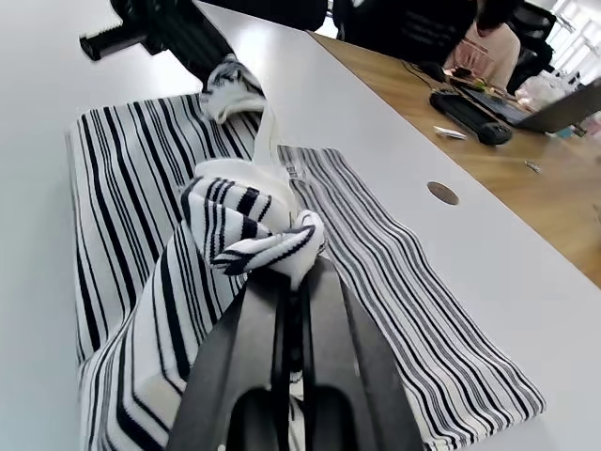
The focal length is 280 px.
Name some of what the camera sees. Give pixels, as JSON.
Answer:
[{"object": "laptop", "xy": [575, 105]}]

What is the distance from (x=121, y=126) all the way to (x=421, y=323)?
0.279 m

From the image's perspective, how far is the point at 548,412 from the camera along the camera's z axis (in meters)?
0.203

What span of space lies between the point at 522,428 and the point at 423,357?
0.076 m

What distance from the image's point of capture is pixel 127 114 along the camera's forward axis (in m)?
0.226

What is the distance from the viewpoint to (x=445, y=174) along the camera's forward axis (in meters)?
0.439

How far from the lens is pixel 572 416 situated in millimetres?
207

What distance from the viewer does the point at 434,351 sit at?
8.16 inches

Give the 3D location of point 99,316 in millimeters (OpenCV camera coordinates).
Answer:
(-105, 39, 151)

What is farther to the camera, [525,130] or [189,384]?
[525,130]

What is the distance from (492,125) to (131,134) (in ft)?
2.318

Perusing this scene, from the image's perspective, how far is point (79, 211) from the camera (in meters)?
0.187

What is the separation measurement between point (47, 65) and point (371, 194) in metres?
0.382

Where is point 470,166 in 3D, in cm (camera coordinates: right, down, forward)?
(29.9, -13.2, 49.6)

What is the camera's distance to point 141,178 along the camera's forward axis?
0.201 m

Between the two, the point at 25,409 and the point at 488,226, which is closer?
the point at 25,409

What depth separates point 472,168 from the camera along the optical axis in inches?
19.39

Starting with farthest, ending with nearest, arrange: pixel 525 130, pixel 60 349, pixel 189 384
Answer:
pixel 525 130, pixel 60 349, pixel 189 384
